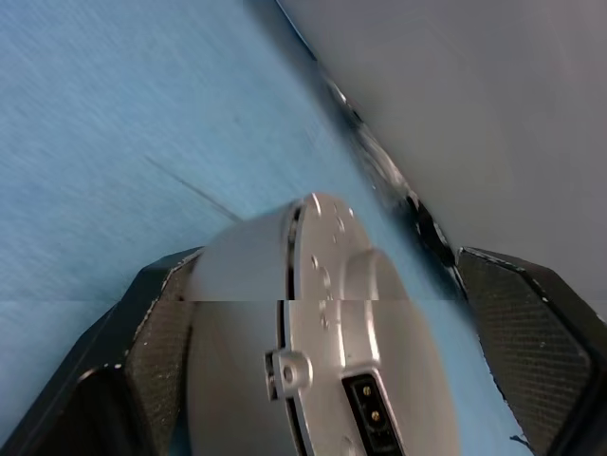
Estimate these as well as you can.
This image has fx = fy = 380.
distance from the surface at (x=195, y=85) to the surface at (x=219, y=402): 0.158 m
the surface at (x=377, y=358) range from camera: 0.083 m
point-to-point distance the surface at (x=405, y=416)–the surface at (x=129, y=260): 0.080 m
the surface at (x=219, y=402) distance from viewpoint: 0.073 m
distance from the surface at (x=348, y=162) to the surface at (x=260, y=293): 0.303 m
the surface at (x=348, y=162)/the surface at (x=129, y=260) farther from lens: The surface at (x=348, y=162)
